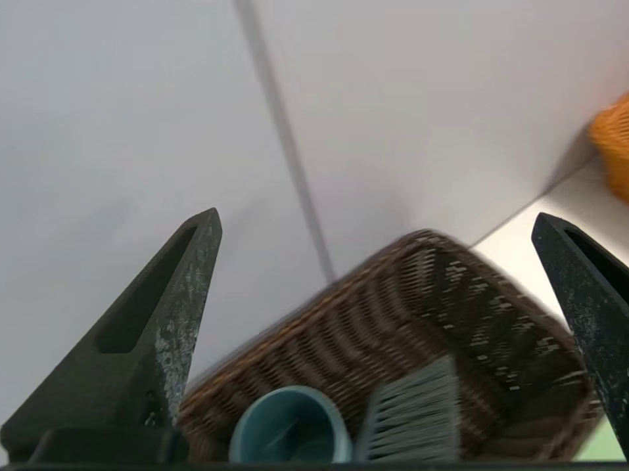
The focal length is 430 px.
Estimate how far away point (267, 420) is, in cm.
29.7
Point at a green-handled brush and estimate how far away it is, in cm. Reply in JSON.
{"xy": [411, 422], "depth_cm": 30.7}
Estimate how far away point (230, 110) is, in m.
0.21
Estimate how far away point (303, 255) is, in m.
0.31
